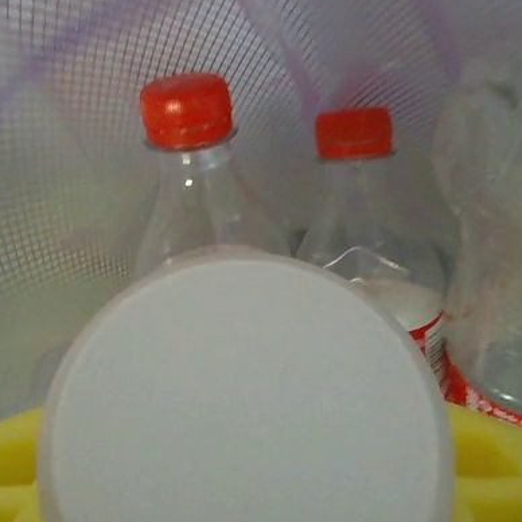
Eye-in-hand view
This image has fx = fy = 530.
> Were both items moved onto the same ray from the camera without changing their distances, which would be the occluder, the red-capped bottle at column 206, row 207 or the white cap at column 242, row 390?
the white cap
> With equal real widths, which would appear narrower in the image: the white cap at column 242, row 390 or the red-capped bottle at column 206, row 207?
the red-capped bottle
